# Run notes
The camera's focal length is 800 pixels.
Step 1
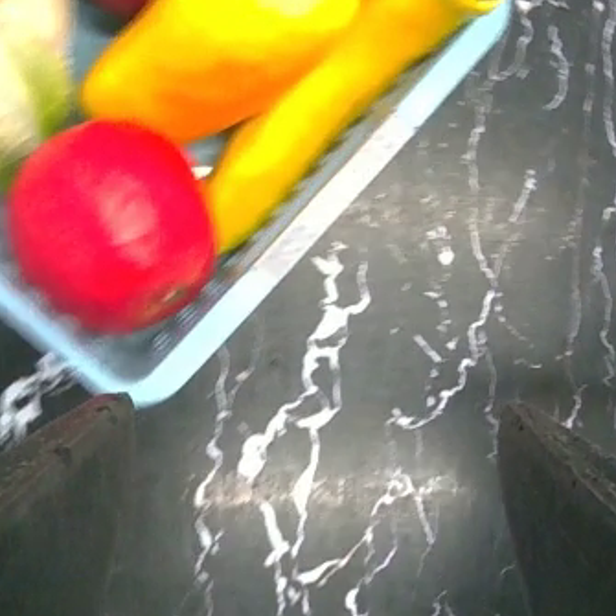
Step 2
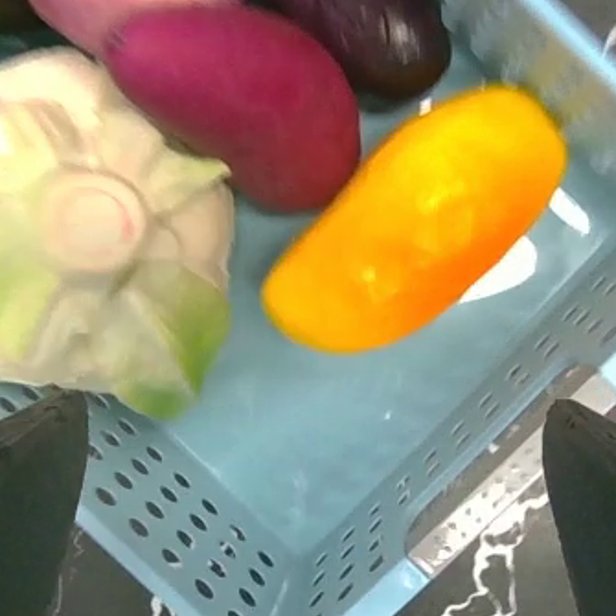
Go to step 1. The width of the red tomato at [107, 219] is 7 cm.
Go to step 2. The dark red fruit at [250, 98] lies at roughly 23 cm from the camera.
